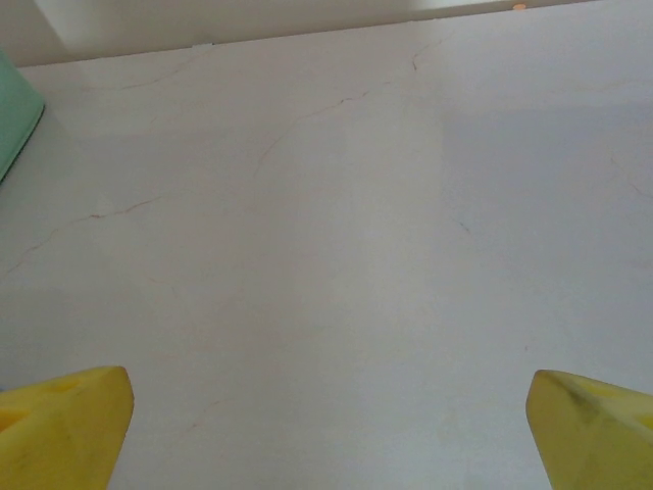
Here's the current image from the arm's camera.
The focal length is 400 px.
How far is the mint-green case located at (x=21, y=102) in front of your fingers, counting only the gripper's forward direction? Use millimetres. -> roughly 277 mm
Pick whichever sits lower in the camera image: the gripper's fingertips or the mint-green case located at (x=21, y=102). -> the gripper's fingertips
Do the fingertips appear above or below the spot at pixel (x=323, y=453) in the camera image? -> above
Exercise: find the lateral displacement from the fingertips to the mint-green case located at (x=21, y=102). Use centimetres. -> 25.7 cm to the left
